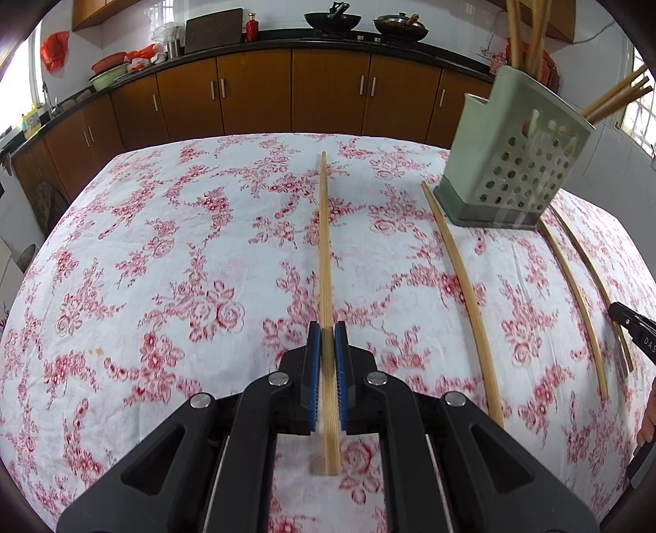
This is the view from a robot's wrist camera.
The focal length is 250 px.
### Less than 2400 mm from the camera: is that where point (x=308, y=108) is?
Yes

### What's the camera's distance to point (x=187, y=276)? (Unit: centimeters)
Close to 14.6 cm.

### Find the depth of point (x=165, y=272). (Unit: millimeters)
147 mm or so.

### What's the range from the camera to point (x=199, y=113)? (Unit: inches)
Estimated at 41.7 in.

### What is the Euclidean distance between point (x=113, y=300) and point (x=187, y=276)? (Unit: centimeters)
I'd say 6.3 cm.

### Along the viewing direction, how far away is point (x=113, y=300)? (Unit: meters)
Roughly 0.127 m from the viewpoint.

